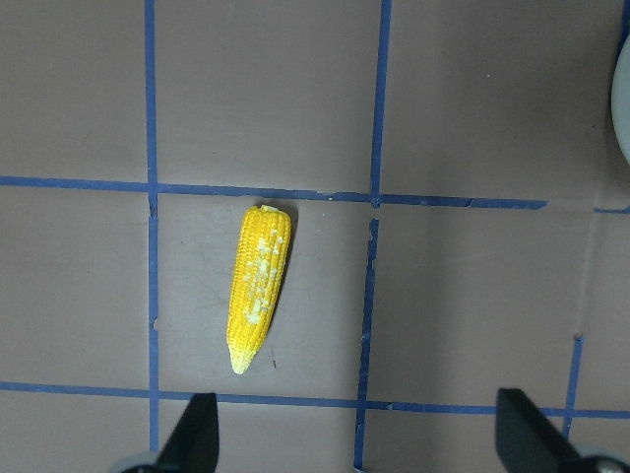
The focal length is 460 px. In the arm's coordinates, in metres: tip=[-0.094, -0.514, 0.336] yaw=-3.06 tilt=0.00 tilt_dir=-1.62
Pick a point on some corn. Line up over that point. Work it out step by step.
Corn: pixel (266, 227)
Spot straight below the gripper: (331, 256)
Gap right in the picture ≈ -0.064 m
Gap up in the picture ≈ 0.037 m
Picture right, in the arm's axes = (cos(yaw), sin(yaw)) = (cos(-3.06), sin(-3.06)) = (-0.997, -0.082)
Picture up, in the arm's axes = (-sin(yaw), cos(yaw)) = (0.082, -0.997)
Move = gap right × picture right + gap up × picture up = -0.064 × (-0.997, -0.082) + 0.037 × (0.082, -0.997) = (0.067, -0.032) m
Goal = tip + move = (-0.094, -0.514) + (0.067, -0.032) = (-0.027, -0.546) m
Length of the move = √(0.067² + (-0.032)²) = 0.074 m
Already lined up (within 0.02 m)? 0.074 ≥ 0.02, so no
